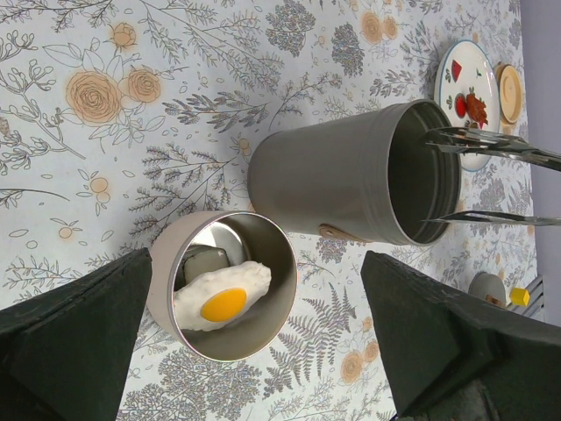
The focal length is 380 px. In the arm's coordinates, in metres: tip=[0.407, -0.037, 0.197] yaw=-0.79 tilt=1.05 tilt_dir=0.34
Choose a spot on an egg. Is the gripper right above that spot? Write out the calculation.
Egg: at (222, 293)
Spot straight below the gripper: (122, 242)
Error right in the image ≈ 0.061 m
Error up in the image ≈ -0.038 m
Image right, in the arm's axes = (cos(yaw), sin(yaw)) = (cos(-0.79), sin(-0.79)) = (0.704, -0.710)
Image up, in the arm's axes = (-sin(yaw), cos(yaw)) = (0.710, 0.704)
Move = error right × image right + error up × image up = 0.061 × (0.704, -0.710) + (-0.038) × (0.710, 0.704) = (0.016, -0.070) m
Goal = tip + move = (0.407, -0.037) + (0.016, -0.070) = (0.423, -0.107) m
Distance to move = √(0.016² + (-0.070)²) = 0.072 m
Lined up (within 0.02 m)? 0.072 ≥ 0.02, so no
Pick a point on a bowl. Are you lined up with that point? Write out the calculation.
Bowl: at (237, 231)
Spot straight below the gripper: (122, 242)
Error right in the image ≈ 0.102 m
Error up in the image ≈ 0.008 m
Image right, in the arm's axes = (cos(yaw), sin(yaw)) = (cos(-0.79), sin(-0.79)) = (0.704, -0.710)
Image up, in the arm's axes = (-sin(yaw), cos(yaw)) = (0.710, 0.704)
Move = error right × image right + error up × image up = 0.102 × (0.704, -0.710) + 0.008 × (0.710, 0.704) = (0.077, -0.067) m
Goal = tip + move = (0.407, -0.037) + (0.077, -0.067) = (0.484, -0.104) m
Distance to move = √(0.077² + (-0.067)²) = 0.102 m
Lined up (within 0.02 m)? 0.102 ≥ 0.02, so no
